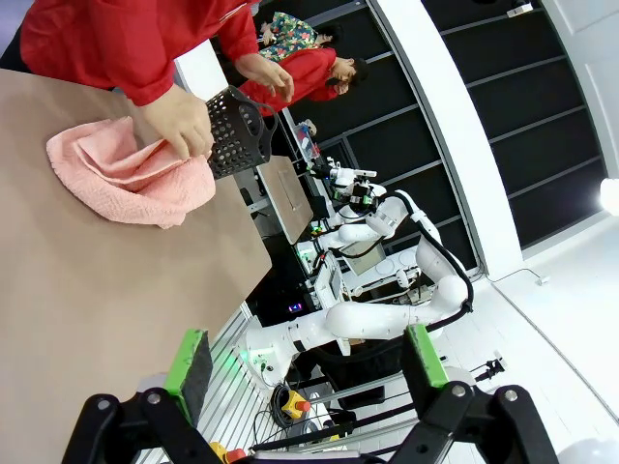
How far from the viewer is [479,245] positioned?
14.594ft

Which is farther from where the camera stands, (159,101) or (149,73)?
(159,101)

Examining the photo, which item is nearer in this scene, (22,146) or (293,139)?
(22,146)

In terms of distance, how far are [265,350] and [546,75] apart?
16.236 feet

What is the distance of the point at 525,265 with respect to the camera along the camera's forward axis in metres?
4.202

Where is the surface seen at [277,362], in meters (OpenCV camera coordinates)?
(-0.101, 0.398, 1.066)

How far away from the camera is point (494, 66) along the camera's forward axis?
3753mm

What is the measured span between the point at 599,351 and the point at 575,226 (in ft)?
8.159

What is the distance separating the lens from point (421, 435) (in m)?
0.089

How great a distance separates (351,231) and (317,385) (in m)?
1.312

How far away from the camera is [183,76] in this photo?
1106 millimetres

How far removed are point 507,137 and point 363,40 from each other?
2298 mm

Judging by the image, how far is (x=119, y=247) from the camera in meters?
0.538

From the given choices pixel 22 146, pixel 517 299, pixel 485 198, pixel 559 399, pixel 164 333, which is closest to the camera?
pixel 22 146

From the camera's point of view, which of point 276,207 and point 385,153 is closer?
point 276,207

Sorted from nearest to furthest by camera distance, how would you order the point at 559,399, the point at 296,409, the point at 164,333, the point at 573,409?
the point at 164,333 → the point at 296,409 → the point at 573,409 → the point at 559,399

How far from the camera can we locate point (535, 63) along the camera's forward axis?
142.54 inches

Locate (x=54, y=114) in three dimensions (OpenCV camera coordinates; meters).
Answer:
(-0.431, -0.209, 0.460)

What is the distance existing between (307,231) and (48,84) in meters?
2.237

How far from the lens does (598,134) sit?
3.584 metres

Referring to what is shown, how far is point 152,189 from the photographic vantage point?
1.907 ft

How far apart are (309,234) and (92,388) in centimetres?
226.8

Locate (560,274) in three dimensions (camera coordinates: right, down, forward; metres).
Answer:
(3.109, 0.450, 3.548)
